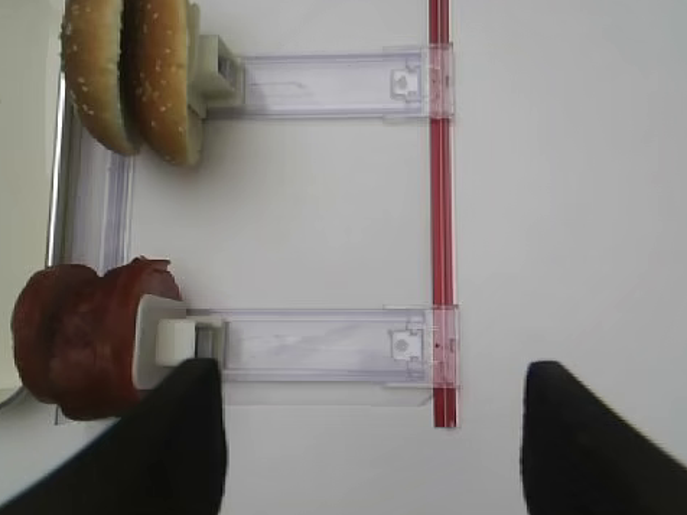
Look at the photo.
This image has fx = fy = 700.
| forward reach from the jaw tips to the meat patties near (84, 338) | 15 centimetres |
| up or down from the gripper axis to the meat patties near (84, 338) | down |
